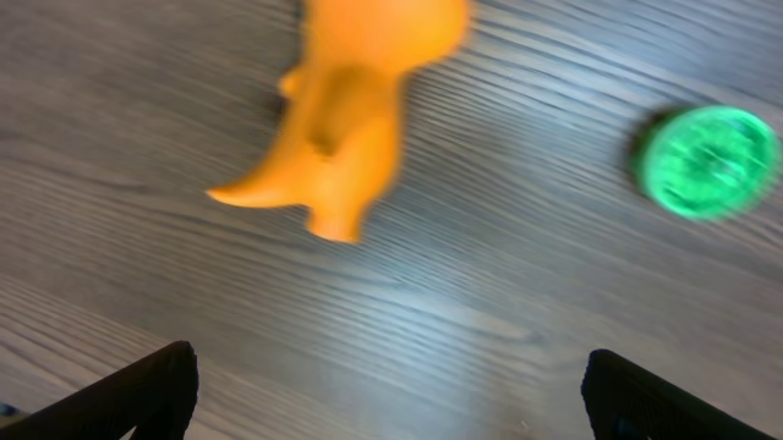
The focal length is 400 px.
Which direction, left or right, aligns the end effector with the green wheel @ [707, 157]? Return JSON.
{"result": "right"}
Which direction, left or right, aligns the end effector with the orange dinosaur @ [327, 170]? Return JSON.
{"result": "left"}
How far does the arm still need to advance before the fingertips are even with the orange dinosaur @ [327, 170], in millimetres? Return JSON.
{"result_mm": 85}
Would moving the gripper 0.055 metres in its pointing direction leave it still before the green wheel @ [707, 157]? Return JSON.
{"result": true}
